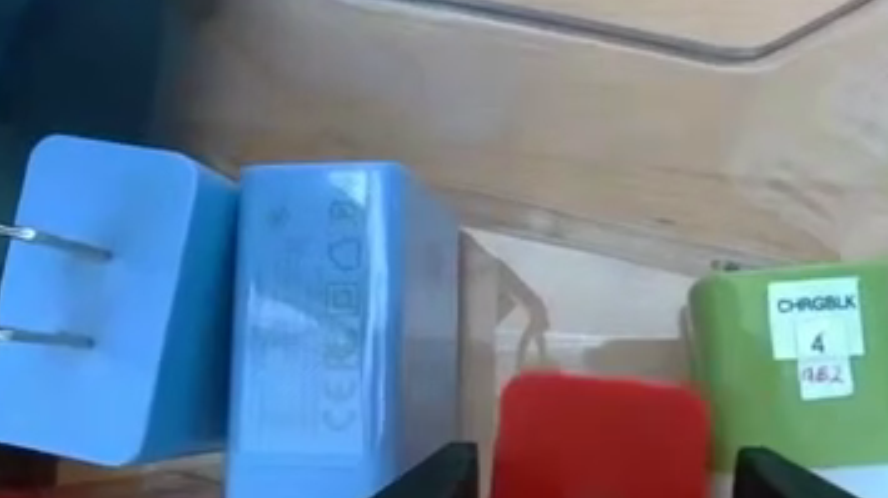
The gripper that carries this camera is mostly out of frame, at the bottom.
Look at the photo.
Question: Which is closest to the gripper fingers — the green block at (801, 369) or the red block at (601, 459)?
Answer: red block

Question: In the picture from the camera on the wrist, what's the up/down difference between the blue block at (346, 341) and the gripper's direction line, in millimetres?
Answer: 14 up

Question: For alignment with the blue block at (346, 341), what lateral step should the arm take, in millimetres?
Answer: 37 left

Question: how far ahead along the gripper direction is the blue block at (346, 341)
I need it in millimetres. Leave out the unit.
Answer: 16

